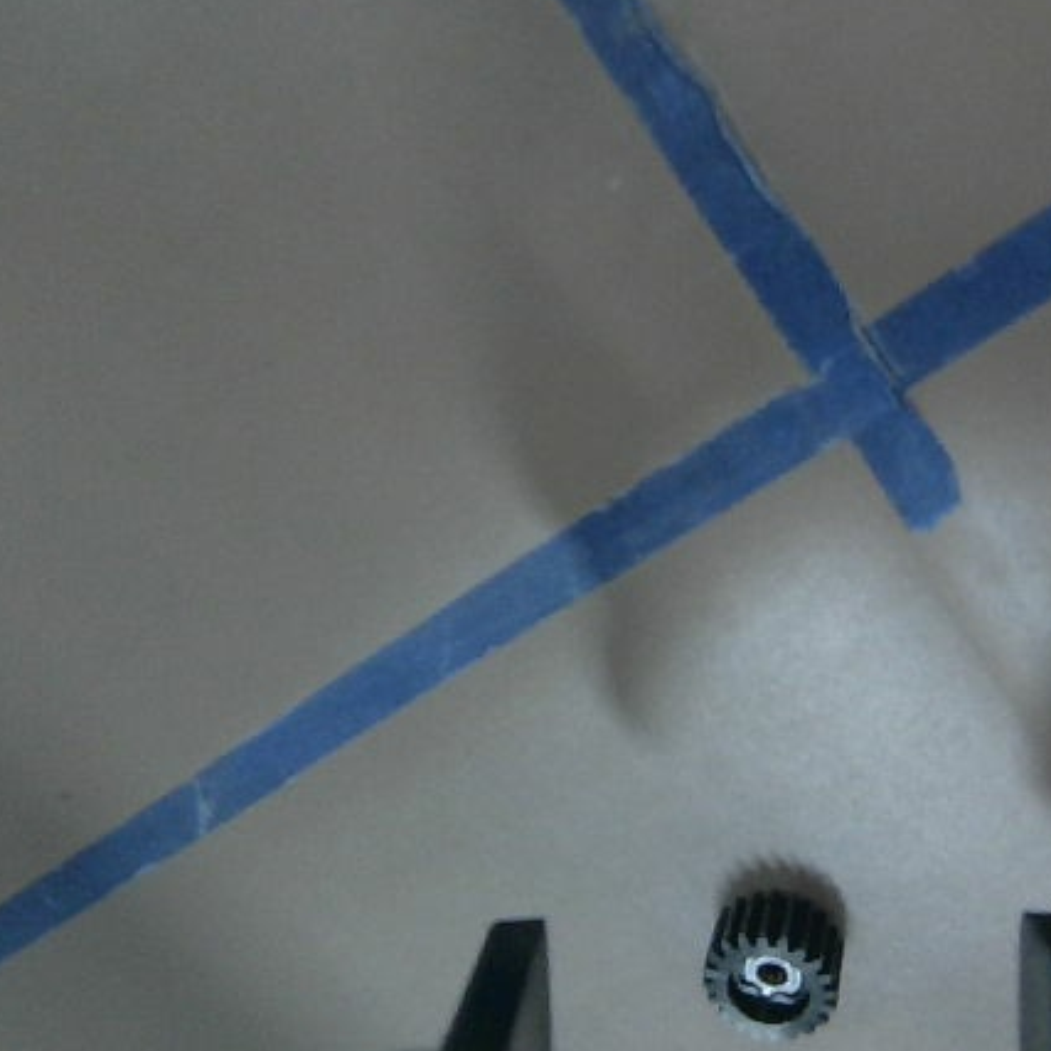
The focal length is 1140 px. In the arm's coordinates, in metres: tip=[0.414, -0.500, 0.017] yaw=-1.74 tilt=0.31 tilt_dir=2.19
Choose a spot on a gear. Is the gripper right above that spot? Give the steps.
Gear: at (771, 971)
Where the gripper would land: (804, 866)
Error right in the picture ≈ -0.004 m
Error up in the picture ≈ -0.016 m
Picture right, in the arm's axes = (cos(yaw), sin(yaw)) = (cos(-1.74), sin(-1.74)) = (-0.168, -0.986)
Picture up, in the arm's axes = (-sin(yaw), cos(yaw)) = (0.986, -0.168)
Move = error right × picture right + error up × picture up = -0.004 × (-0.168, -0.986) + (-0.016) × (0.986, -0.168) = (-0.015, 0.007) m
New position = tip + move = (0.414, -0.500) + (-0.015, 0.007) = (0.399, -0.493) m
Length of the move = √((-0.015)² + 0.007²) = 0.017 m
Lined up (within 0.02 m)? 0.017 < 0.02, so yes
